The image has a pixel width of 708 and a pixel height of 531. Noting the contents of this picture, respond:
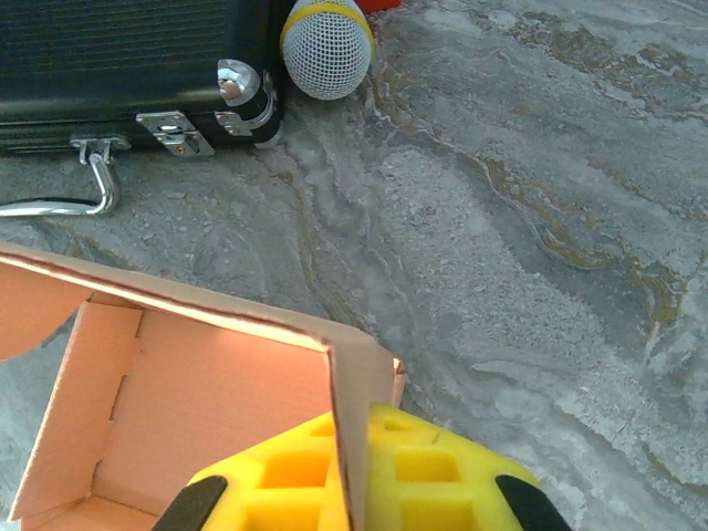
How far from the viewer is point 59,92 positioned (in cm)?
21.6

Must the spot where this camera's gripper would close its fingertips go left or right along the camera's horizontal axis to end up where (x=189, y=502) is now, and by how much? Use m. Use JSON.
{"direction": "left", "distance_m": 0.024}

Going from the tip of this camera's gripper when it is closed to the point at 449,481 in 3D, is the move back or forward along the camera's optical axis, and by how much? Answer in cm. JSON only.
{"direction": "back", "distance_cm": 2.4}

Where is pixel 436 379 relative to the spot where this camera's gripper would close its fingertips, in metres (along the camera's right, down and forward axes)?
(0.039, 0.021, 0.120)

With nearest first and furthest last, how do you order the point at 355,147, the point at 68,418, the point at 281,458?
the point at 281,458
the point at 68,418
the point at 355,147

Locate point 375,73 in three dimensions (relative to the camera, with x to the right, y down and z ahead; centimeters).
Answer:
(1.2, -11.9, 26.6)

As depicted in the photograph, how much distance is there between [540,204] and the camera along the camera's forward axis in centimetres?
23.0

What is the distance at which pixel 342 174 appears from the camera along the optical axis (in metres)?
0.251

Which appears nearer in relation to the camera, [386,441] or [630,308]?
[386,441]

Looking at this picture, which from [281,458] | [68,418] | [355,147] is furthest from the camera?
[355,147]

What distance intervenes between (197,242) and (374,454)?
0.692 feet

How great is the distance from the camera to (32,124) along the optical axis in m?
0.235

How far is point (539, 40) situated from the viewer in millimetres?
256

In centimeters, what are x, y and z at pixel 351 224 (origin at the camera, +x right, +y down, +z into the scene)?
(-0.2, -2.3, 24.2)

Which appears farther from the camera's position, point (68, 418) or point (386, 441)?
point (68, 418)

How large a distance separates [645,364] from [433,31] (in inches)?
8.77

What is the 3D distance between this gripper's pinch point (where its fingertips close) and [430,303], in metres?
0.137

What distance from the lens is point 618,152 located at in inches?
9.09

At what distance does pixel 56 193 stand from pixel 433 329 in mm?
253

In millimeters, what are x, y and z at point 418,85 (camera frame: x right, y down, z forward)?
(38, -109, 260)

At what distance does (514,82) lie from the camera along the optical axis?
0.251 m

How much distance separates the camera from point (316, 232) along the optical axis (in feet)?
0.800

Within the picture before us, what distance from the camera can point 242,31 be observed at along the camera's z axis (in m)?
0.208

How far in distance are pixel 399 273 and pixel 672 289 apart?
0.133 meters

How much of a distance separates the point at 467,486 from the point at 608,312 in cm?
18.5

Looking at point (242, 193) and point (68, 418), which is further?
point (242, 193)

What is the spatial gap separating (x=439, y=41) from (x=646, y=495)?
263 mm
